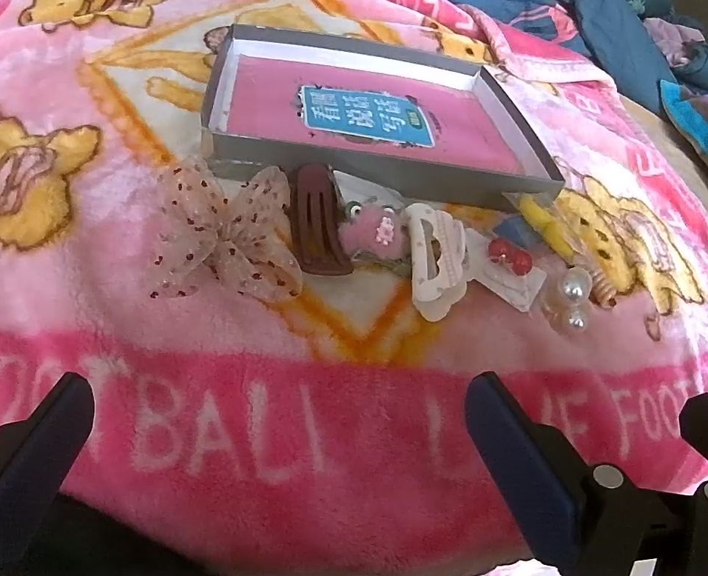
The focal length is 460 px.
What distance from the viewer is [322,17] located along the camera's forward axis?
564mm

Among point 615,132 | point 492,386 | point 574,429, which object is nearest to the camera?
point 492,386

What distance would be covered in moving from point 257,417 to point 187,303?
7.7 cm

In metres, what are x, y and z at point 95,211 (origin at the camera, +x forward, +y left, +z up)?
(0.265, 0.171, 0.050)

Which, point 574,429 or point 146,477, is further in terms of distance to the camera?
point 574,429

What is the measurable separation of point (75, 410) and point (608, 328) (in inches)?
13.63

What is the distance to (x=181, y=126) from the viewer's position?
34.6cm

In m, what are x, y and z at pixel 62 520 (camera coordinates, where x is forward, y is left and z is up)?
(0.157, 0.126, -0.111)

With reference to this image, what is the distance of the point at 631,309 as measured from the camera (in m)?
0.333

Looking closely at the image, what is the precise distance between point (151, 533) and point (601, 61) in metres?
0.931

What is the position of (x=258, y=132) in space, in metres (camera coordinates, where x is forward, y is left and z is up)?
(0.357, 0.077, 0.129)

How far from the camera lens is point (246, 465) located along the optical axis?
20.5 centimetres

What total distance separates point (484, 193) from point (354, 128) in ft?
0.423

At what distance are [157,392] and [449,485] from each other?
160mm

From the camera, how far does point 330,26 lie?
0.546 m

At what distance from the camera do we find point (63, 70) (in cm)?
35.7

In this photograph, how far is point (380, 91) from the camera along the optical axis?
456 millimetres

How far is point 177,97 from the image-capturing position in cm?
36.9

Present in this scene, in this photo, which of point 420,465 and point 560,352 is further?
point 560,352

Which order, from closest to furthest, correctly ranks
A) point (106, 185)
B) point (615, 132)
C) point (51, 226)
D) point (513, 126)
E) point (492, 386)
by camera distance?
point (492, 386) < point (51, 226) < point (106, 185) < point (513, 126) < point (615, 132)

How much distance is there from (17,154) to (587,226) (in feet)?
1.658

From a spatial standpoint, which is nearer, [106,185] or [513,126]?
[106,185]

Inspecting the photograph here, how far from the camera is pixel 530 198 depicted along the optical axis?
33.3 cm
